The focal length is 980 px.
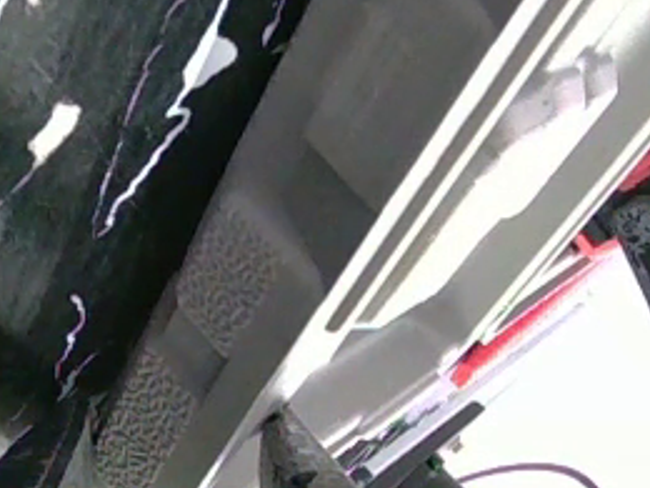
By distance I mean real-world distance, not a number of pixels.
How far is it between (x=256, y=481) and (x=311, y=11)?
9.2 centimetres

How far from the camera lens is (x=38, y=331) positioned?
0.120 m

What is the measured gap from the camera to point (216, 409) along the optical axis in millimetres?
119

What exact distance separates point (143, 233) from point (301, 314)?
0.027m

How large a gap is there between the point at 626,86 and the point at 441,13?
0.116 m

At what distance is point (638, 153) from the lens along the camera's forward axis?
21.5cm

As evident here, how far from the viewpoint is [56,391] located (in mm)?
137

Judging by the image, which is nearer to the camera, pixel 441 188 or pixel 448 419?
pixel 441 188

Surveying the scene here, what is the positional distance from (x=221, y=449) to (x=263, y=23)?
52 millimetres

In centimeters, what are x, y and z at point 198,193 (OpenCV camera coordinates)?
(-1.7, -0.7, 12.8)

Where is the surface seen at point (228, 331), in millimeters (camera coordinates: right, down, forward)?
(-12, 10, 116)

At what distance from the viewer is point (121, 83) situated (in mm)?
96

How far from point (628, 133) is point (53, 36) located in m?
0.147

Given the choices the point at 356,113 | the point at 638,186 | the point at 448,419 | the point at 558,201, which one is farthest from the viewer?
the point at 448,419

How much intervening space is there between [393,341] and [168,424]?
0.103 meters

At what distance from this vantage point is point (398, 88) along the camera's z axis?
9.7cm

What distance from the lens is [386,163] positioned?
99mm

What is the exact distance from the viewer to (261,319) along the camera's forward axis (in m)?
0.112

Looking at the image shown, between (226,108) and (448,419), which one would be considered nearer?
(226,108)

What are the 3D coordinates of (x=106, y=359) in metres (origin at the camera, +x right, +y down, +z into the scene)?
(-0.033, 0.017, 0.143)

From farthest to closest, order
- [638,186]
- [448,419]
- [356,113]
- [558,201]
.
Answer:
[448,419], [638,186], [558,201], [356,113]

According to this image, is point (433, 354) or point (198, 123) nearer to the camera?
point (198, 123)

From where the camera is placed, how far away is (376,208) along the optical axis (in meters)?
0.100
